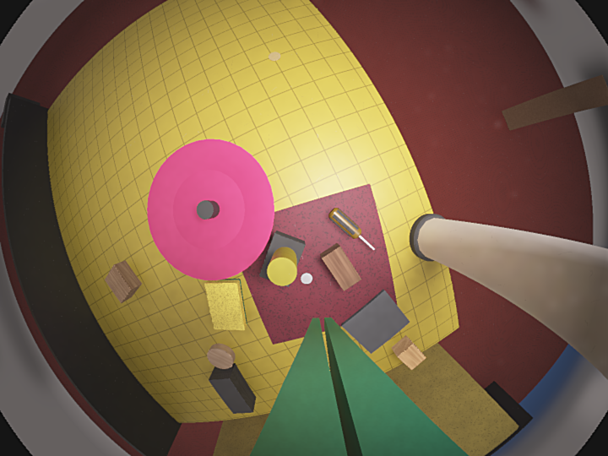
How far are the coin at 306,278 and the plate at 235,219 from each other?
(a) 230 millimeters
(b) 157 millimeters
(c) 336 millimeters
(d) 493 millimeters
(b)
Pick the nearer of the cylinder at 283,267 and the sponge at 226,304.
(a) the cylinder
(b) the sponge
(a)
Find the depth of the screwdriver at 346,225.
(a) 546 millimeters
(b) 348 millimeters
(b)
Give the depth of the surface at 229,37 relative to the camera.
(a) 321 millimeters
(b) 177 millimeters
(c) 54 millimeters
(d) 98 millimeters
(a)
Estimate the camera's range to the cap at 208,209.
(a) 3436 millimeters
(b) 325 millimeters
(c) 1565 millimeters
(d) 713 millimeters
(b)
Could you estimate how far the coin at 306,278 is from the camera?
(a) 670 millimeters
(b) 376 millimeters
(b)
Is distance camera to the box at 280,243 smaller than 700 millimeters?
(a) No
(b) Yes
(b)
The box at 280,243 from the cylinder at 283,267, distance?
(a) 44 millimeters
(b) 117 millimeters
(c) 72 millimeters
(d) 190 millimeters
(c)
